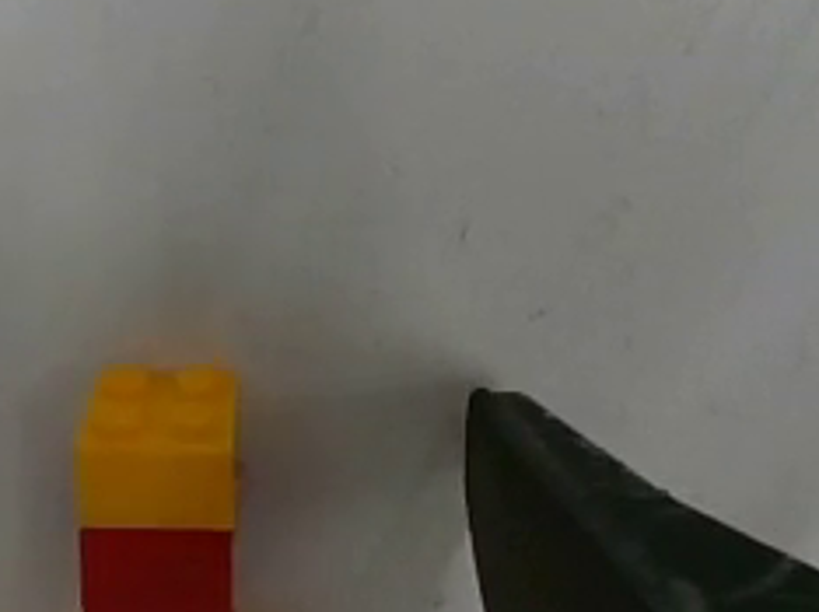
As a diptych made by cutting this image in two, which panel shows the red lego @ column 155, row 585, right or left? -> left
If y coordinates were measured upward from the bottom edge of the photo, which of the orange lego @ column 155, row 452 or the red lego @ column 155, row 585 would have the smaller y? -> the red lego
